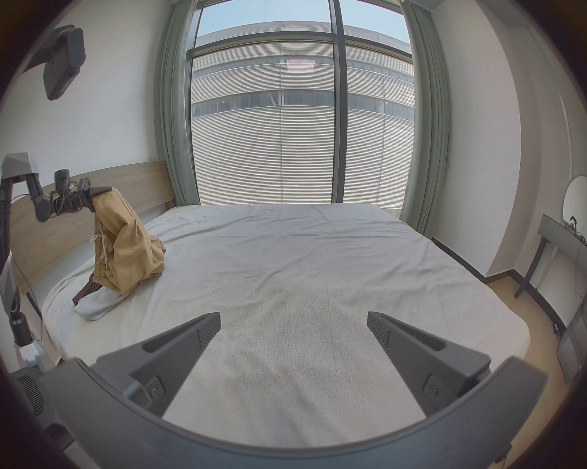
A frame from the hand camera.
### Say which is nearer to the lens: point [344, 121] or point [254, 139].
point [344, 121]

### Of point [163, 217] and point [214, 365], which has the smaller depth?
point [214, 365]

### Which is farther away in this picture, point [213, 294] or point [405, 177]?
point [405, 177]

### Give the depth of point [396, 216] relative to the camera. (Unit: m) Digits only.
1.486

### How far apart, point to point, are point [163, 217] and point [396, 216]? (Unit: m) Digits only.
2.222

### If you measured straight from point [344, 121] to point [254, 139] with a ruler, what would you get? (Unit: m) Digits only.
0.804

